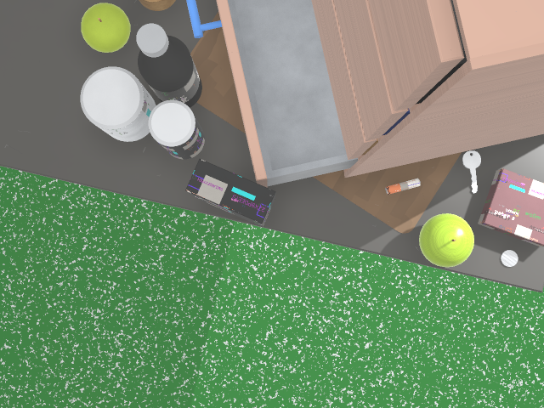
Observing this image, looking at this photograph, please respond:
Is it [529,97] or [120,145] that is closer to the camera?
[529,97]

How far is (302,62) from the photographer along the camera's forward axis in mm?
953

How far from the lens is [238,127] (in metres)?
0.957

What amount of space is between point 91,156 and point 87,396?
1.074 meters

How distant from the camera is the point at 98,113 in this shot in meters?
0.847

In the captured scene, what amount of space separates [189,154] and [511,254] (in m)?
0.433

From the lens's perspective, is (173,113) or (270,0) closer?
(173,113)

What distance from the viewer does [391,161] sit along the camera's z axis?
33.63 inches

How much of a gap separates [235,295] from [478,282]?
24.36 inches

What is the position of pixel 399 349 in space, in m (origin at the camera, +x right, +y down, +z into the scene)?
(0.323, 0.370, 1.861)

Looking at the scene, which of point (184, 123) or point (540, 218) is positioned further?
point (540, 218)

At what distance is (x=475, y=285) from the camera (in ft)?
6.137

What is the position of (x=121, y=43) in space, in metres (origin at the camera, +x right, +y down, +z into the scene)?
(-0.191, -0.203, 0.928)

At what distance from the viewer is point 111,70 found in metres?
0.850

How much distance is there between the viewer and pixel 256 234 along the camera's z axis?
6.149 feet

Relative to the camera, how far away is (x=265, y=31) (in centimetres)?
95.5

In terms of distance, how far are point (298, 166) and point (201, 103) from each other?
195mm
